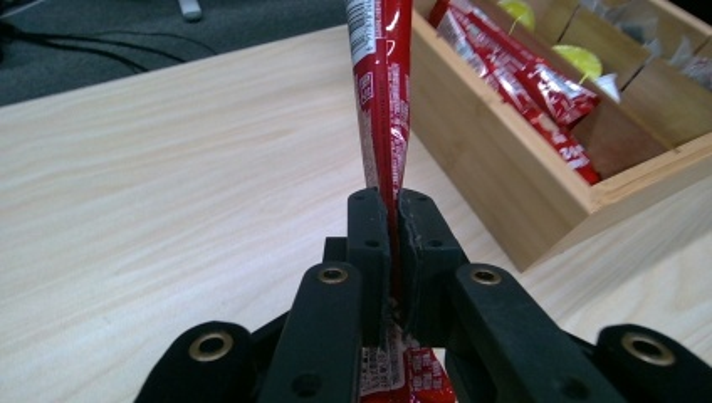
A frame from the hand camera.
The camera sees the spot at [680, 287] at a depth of 239 mm.
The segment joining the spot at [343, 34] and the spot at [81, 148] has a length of 252 mm.
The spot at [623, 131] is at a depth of 225 mm.
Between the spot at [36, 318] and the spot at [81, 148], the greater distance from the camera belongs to the spot at [81, 148].
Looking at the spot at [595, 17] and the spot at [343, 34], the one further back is the spot at [343, 34].
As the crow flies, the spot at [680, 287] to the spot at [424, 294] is 256 mm.
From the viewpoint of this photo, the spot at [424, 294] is 81 mm away.
